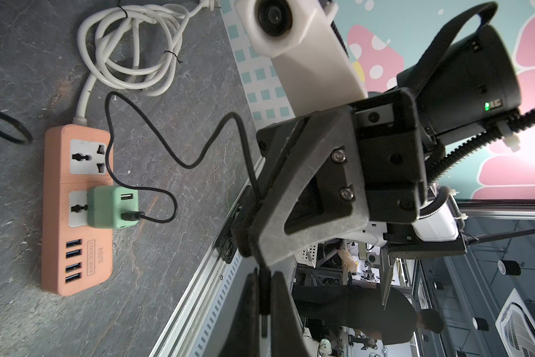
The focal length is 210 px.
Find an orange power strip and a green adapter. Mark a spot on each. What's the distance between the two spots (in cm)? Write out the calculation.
Orange power strip: at (75, 246), depth ≈ 21.1 cm
Green adapter: at (113, 200), depth ≈ 20.6 cm
Gap in the image plane ≈ 6.0 cm
Depth gap = 21.1 - 20.6 = 0.5 cm
Total distance = √(gap in the image plane² + depth gap²) = √(6.0² + 0.5²) = 6.0 cm
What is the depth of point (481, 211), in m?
0.62
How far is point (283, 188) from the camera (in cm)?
9.4
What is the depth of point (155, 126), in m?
0.34
